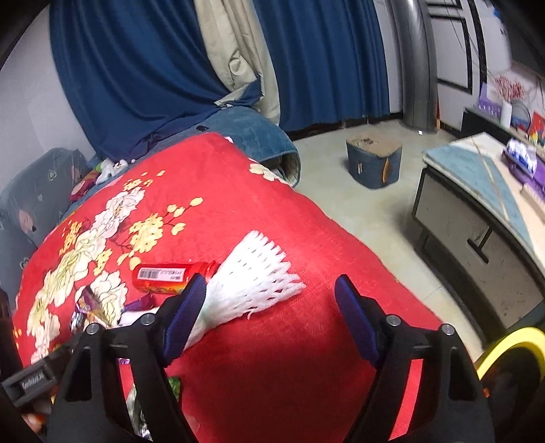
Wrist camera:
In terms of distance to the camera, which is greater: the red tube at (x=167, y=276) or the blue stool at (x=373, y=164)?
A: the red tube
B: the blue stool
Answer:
B: the blue stool
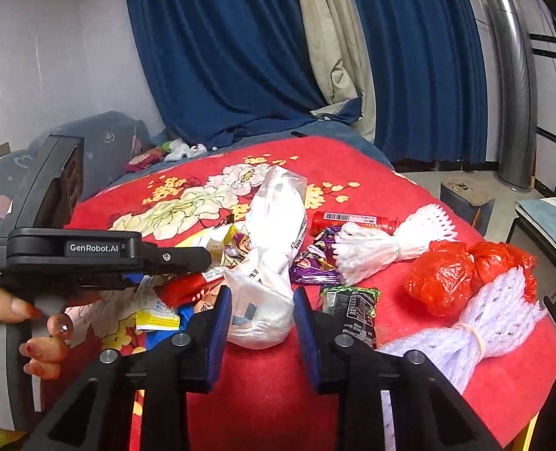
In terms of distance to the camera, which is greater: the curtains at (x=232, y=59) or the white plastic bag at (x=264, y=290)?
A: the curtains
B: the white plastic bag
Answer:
A: the curtains
